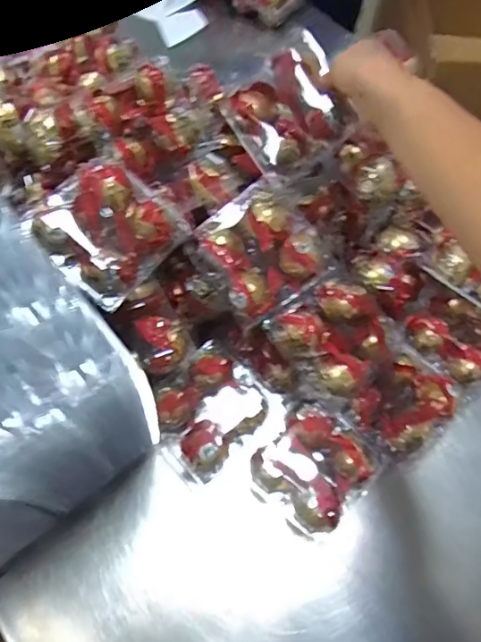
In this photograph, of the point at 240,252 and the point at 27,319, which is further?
the point at 240,252

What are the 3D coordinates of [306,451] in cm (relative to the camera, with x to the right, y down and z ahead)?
(6.7, 13.3, 51.5)

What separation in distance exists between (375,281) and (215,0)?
674 mm

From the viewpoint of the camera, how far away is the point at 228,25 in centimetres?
92.8

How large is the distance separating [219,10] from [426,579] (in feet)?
3.124

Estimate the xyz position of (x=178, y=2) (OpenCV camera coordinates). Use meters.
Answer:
(-0.110, -0.565, 0.892)

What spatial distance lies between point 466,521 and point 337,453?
0.172m

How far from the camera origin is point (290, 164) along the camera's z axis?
53.3 centimetres

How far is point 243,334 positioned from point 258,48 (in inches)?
25.28

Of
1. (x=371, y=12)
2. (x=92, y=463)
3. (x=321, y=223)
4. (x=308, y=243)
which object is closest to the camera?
(x=92, y=463)

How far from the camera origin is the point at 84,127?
1.808 feet

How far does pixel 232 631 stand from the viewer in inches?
18.94

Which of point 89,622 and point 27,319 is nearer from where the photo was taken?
point 27,319

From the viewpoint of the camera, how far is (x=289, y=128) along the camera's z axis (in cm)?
51.9

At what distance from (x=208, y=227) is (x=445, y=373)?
312 mm

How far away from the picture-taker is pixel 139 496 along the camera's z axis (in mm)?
542

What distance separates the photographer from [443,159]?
34.5 centimetres

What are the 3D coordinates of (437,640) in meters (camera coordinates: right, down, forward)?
(0.192, 0.312, 0.492)

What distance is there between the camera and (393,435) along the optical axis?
51.9 cm

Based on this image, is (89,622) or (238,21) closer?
(89,622)

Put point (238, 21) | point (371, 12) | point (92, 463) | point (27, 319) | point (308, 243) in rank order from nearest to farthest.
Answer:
point (27, 319)
point (92, 463)
point (308, 243)
point (238, 21)
point (371, 12)

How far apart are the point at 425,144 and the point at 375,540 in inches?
15.15

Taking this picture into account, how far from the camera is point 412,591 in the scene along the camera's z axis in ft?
1.661
